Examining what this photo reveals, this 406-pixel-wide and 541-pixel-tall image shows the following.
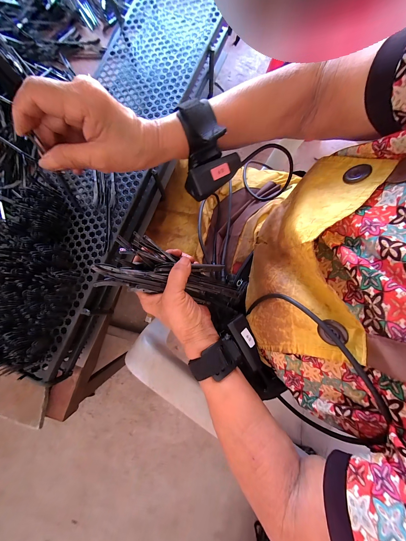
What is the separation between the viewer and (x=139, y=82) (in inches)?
11.50

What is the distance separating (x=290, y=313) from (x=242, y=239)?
0.147m

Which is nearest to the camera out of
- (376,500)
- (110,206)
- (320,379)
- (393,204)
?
(376,500)

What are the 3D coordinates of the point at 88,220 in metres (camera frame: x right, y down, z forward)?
(-0.153, -0.067, 0.270)

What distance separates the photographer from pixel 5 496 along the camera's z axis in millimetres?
764

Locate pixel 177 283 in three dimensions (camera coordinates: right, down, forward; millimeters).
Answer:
(-29, 14, 223)

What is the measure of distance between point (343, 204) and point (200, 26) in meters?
0.348

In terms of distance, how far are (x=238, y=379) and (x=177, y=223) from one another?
30.9 centimetres

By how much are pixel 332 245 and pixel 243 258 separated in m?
0.139

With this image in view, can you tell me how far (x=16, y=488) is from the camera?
0.778 m

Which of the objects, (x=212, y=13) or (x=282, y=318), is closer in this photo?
(x=282, y=318)

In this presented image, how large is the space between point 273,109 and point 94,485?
1.188 metres

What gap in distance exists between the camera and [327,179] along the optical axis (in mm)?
230

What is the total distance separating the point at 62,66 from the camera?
413 millimetres

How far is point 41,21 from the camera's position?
16.74 inches

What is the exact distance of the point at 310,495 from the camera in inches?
6.70

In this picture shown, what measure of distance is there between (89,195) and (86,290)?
0.129 metres

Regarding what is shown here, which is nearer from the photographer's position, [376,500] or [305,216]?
[376,500]

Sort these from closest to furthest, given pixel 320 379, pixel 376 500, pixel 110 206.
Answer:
pixel 376 500 → pixel 320 379 → pixel 110 206

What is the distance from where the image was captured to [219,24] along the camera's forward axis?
30.1cm

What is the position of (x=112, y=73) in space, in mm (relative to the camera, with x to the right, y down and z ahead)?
(-134, -292, 298)

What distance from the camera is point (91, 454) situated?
30.06 inches

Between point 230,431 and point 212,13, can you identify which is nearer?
point 230,431
